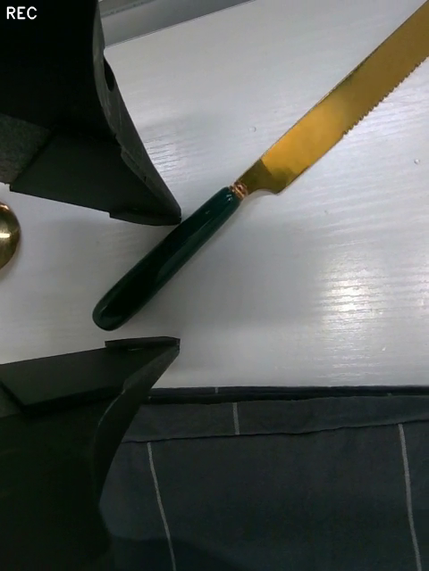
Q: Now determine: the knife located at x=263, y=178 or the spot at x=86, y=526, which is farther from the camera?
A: The knife located at x=263, y=178
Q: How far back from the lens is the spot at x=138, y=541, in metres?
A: 0.151 m
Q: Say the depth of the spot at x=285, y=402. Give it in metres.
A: 0.134 m
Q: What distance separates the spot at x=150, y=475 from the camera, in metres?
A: 0.146 m
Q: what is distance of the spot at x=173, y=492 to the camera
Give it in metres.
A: 0.145 m
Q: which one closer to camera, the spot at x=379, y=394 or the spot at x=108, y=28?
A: The spot at x=379, y=394
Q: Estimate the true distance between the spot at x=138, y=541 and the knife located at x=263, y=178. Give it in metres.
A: 0.163 m
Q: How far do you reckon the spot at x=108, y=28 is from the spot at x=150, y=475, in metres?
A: 0.196 m
